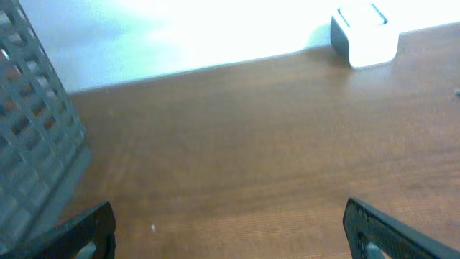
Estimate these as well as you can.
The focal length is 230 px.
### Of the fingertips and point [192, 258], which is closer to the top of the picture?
the fingertips

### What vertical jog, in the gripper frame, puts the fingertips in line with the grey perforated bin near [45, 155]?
down by 82 millimeters

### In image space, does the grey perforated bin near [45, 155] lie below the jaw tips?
no

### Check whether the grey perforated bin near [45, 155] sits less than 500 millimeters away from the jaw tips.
yes

